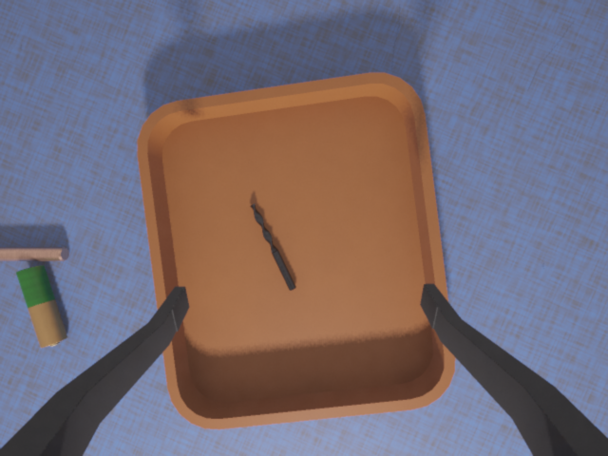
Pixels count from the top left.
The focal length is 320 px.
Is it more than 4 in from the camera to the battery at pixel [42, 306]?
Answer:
yes
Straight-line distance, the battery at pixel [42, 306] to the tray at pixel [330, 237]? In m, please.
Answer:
0.184 m
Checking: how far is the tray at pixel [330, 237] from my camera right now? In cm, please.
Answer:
20.3 cm
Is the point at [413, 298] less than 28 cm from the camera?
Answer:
yes
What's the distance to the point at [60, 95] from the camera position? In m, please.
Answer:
0.212 m
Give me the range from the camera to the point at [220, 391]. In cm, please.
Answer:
20.7 cm
